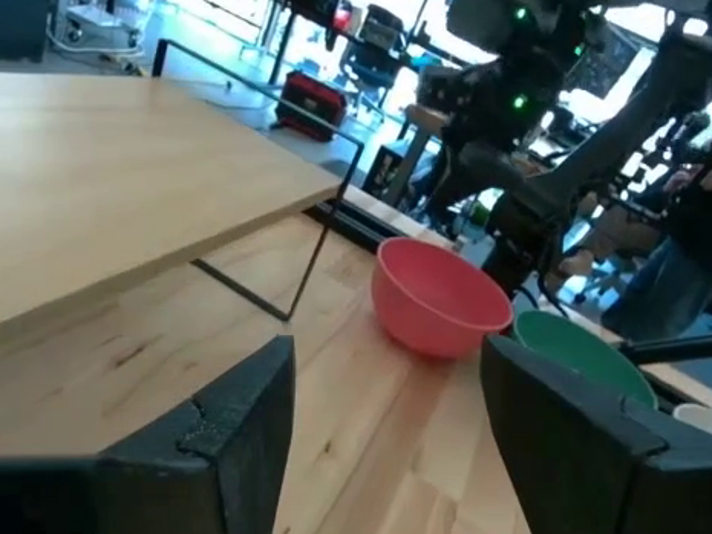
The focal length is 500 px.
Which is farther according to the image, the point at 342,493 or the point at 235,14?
the point at 235,14

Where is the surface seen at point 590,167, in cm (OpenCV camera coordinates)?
(26.8, -11.4, 57.4)

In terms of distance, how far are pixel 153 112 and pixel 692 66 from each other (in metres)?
0.55

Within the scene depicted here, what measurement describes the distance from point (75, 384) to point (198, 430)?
1.050 feet

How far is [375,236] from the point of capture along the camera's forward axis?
0.69 meters

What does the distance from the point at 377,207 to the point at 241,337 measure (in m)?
0.46

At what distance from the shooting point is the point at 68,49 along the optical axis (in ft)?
11.54

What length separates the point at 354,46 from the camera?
439.4cm

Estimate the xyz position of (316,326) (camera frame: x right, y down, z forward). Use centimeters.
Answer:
(-4.0, 5.9, 49.1)

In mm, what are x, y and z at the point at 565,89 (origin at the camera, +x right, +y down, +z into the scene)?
(190, -161, 453)

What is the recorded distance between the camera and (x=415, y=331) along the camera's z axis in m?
0.48

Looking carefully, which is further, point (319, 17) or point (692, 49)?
point (319, 17)

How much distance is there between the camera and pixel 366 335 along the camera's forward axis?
51.2cm

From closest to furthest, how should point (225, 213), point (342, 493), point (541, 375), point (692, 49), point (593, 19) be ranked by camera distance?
point (541, 375), point (225, 213), point (342, 493), point (593, 19), point (692, 49)

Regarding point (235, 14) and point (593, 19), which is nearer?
point (593, 19)

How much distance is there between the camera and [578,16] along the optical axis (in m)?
0.41

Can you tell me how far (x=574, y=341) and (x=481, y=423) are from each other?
15.3 centimetres

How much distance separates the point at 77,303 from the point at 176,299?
26.1 centimetres

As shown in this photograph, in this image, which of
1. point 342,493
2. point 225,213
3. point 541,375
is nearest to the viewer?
point 541,375

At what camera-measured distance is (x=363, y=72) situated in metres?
4.40

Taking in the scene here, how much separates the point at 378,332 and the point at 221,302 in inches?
6.56

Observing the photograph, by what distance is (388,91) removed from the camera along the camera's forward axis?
14.333ft

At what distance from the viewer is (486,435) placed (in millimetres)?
451
